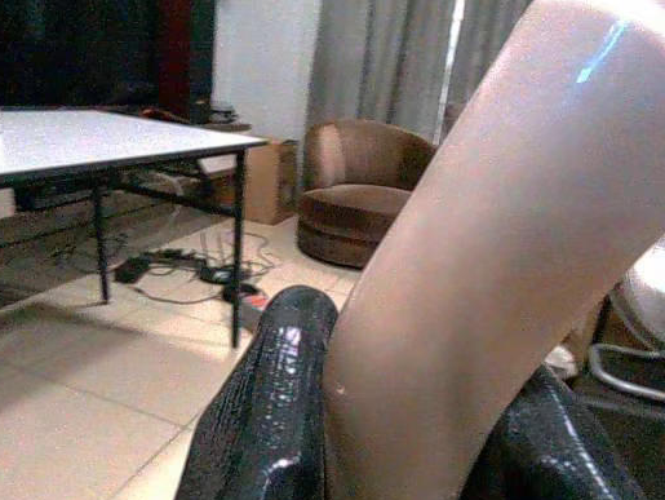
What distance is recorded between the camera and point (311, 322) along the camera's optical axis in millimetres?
71

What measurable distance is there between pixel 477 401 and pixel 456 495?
0.015 meters

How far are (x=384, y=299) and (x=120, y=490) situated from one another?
1087 millimetres

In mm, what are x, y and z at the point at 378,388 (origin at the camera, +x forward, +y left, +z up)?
(62, -5, -16)

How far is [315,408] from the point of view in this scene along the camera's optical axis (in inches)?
2.36

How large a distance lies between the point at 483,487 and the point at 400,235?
0.032 meters

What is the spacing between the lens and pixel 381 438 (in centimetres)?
6.3

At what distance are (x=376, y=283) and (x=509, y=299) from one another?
0.052 feet

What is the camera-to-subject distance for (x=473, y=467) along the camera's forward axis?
63 millimetres

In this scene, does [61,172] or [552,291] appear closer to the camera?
[552,291]

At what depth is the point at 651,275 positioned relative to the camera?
3.280 ft

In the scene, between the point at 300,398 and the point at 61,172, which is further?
the point at 61,172

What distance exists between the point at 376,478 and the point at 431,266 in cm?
2.8

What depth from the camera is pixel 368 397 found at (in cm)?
6.2

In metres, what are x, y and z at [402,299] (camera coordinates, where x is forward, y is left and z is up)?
(0.061, -0.008, -0.006)

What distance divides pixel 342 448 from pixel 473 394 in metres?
0.018

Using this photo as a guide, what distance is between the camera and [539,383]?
6.4cm

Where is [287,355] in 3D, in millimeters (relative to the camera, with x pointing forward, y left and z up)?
(64, 6, -13)

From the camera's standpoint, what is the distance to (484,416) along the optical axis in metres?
0.061

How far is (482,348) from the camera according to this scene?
2.28 inches

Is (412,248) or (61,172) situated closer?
(412,248)
